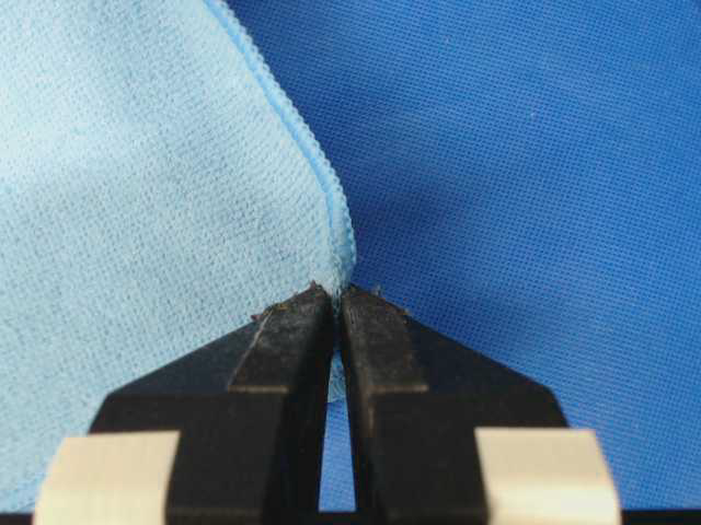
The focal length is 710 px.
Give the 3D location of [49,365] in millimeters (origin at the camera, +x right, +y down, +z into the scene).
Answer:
(-73, 23, 175)

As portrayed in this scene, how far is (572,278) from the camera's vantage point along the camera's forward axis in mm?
183

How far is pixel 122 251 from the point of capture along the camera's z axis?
0.178 m

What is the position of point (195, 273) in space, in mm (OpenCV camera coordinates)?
(-38, 0, 177)

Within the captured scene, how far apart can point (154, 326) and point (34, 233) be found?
3.8 centimetres

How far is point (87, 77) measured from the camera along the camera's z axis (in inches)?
7.08

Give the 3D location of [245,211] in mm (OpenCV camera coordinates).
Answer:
(-25, -15, 178)

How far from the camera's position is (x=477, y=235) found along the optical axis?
0.183 m

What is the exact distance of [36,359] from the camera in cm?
17.5

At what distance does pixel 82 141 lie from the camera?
0.588 feet

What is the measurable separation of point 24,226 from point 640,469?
6.56 inches

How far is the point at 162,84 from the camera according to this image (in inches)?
7.09

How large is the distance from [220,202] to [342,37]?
5.4 centimetres

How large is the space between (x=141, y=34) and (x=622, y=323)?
0.143 meters

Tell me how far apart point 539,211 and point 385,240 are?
41 millimetres

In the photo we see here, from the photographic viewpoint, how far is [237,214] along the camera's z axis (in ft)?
0.585

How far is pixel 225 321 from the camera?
17.7 centimetres

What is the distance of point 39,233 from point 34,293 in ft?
0.050
